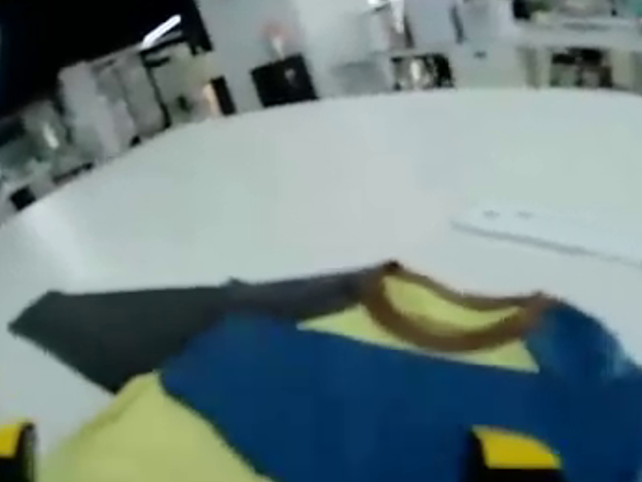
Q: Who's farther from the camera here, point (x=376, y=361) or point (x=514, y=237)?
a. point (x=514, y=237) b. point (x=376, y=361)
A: a
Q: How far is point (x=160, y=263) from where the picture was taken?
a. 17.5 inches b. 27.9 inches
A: a
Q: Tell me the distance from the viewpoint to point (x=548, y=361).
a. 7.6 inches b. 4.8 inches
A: a
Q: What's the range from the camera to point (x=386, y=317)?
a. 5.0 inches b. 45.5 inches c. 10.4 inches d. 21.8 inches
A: c
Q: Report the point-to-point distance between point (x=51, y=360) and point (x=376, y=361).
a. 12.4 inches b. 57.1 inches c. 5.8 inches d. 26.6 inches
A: a
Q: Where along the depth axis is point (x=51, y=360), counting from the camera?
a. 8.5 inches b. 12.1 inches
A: b
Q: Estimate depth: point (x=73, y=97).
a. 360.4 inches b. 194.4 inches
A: b
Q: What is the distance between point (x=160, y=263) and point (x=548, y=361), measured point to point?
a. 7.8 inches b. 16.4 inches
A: b
